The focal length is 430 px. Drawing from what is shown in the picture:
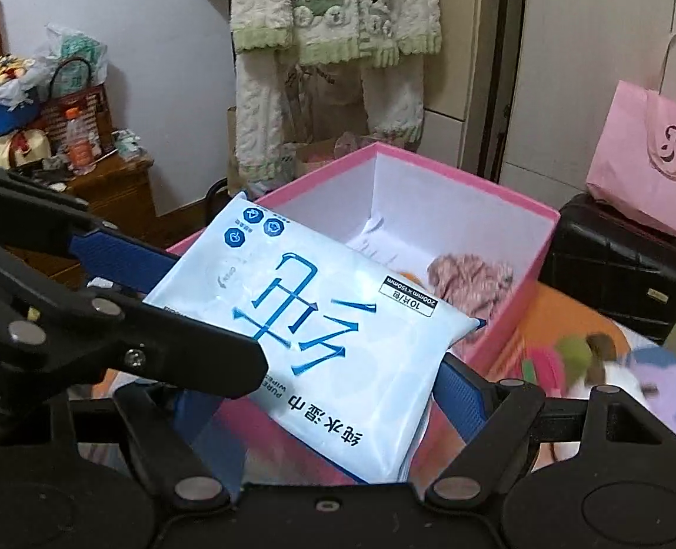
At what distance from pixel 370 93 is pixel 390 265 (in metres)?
0.916

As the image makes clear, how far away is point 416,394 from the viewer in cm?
13.1

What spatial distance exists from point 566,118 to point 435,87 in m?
0.449

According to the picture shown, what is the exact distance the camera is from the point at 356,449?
123 mm

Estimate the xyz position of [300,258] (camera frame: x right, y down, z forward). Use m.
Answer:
(-0.013, -0.006, 0.156)

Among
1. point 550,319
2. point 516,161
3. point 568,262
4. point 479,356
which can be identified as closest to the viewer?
point 479,356

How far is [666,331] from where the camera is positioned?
29.34 inches

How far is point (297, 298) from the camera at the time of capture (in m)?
0.149

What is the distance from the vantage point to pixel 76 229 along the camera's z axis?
0.147 metres

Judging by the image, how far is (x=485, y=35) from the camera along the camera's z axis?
1.062 meters

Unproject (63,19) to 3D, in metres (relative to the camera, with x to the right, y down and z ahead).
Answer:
(-0.823, -0.765, 0.960)

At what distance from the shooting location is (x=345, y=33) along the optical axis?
2.952 feet

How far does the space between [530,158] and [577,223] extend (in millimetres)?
269

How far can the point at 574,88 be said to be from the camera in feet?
2.794

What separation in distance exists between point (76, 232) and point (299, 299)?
9.1 cm

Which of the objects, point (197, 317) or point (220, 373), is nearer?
point (220, 373)

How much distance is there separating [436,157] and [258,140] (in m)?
0.607

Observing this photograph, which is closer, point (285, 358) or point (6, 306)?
point (6, 306)

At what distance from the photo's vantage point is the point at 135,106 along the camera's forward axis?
1297 millimetres

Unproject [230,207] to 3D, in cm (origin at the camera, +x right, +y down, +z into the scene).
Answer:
(-4.2, -2.7, 16.9)

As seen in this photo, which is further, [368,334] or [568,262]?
[568,262]

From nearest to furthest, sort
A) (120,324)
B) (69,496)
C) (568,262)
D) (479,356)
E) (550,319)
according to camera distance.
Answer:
(69,496) → (120,324) → (479,356) → (550,319) → (568,262)

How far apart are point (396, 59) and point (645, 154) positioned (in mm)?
676
